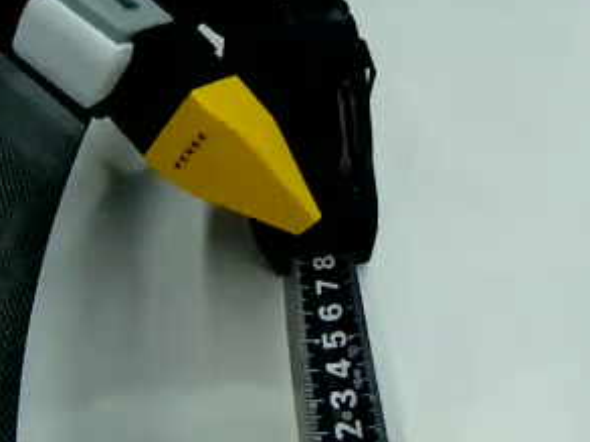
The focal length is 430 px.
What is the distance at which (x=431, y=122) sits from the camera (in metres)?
0.207

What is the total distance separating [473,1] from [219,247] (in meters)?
0.282

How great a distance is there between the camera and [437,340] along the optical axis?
0.457ft

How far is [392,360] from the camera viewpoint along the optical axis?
13.8 cm

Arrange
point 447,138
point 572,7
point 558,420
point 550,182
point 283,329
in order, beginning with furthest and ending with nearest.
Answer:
1. point 572,7
2. point 447,138
3. point 550,182
4. point 283,329
5. point 558,420

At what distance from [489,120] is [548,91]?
5.5 centimetres

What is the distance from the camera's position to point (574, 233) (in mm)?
154

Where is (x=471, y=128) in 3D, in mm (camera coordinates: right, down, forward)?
(88, -49, 200)

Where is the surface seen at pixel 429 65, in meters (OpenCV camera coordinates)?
(0.078, -0.096, 0.238)

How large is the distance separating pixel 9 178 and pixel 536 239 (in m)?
0.278

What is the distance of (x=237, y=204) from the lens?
4.54 inches

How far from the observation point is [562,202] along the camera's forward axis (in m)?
0.165

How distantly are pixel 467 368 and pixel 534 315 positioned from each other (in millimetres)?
34

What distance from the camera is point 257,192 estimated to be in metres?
0.112

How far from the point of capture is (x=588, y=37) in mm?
252

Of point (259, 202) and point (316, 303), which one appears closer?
point (259, 202)

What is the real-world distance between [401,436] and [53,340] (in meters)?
0.152

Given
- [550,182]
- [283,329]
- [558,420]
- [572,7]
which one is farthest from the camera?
[572,7]

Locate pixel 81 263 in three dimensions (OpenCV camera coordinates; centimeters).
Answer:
(-10.4, 1.8, 18.9)

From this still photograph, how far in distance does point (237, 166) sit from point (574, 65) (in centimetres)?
25.0

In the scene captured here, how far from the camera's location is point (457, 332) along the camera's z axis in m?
0.139

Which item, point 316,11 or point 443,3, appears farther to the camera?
point 443,3
